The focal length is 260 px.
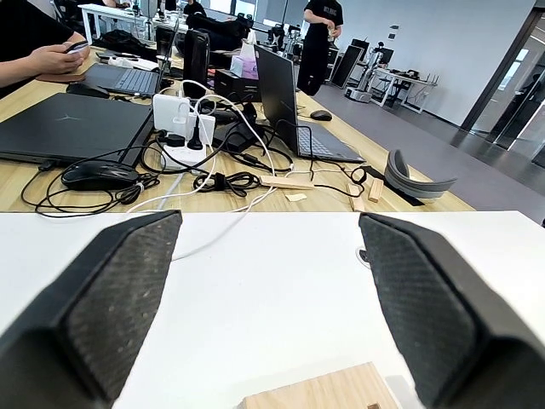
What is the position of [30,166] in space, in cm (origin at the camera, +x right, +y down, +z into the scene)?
(-40.3, -7.3, 43.0)

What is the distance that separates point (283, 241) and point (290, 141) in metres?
0.42

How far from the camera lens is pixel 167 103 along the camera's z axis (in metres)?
0.56

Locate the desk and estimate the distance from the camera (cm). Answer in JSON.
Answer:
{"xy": [18, 192], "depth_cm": 37.8}

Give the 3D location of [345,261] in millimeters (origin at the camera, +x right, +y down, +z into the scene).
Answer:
(121, 81, 416)

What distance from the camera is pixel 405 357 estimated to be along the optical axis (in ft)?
0.23

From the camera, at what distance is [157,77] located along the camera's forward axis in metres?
0.99

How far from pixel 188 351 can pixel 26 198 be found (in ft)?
1.10

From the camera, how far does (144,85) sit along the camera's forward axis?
0.90 metres

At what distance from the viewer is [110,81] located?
0.86 meters

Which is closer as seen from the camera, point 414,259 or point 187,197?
point 414,259

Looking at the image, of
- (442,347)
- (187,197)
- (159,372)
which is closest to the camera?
(442,347)

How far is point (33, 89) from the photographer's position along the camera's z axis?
0.69m

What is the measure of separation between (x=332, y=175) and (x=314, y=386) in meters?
0.54

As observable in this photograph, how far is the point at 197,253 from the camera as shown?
35.8 cm

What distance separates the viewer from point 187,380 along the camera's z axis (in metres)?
0.23

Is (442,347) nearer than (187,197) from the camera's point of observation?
Yes

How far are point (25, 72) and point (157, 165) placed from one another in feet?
2.06
